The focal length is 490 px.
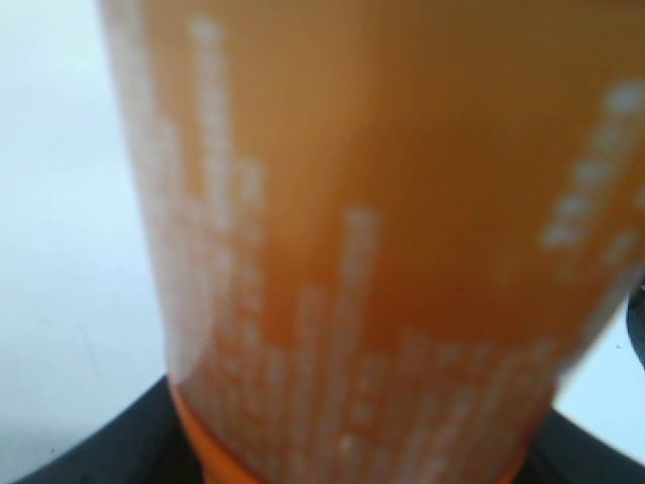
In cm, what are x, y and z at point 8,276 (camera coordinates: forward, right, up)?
(19.8, -12.6, -1.9)

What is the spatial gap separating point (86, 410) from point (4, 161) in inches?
4.74

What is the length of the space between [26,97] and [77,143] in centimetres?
3.1

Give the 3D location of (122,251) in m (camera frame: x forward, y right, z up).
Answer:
(0.216, -0.088, -0.010)

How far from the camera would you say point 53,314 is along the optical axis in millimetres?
191

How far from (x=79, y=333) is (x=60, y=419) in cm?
3.2

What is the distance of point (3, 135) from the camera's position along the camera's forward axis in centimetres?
22.4

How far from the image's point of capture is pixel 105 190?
0.23 metres

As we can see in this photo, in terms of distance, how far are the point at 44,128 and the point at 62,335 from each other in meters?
0.10

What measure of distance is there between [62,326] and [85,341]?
1.1 centimetres

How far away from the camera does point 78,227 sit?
0.22 metres

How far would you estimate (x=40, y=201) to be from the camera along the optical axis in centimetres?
21.9

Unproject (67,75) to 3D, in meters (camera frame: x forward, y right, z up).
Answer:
(0.234, -0.121, 0.072)

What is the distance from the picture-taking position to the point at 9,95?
22.9 centimetres

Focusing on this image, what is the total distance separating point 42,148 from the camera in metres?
0.23

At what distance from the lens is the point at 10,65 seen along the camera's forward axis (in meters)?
0.23

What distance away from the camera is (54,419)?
168 millimetres
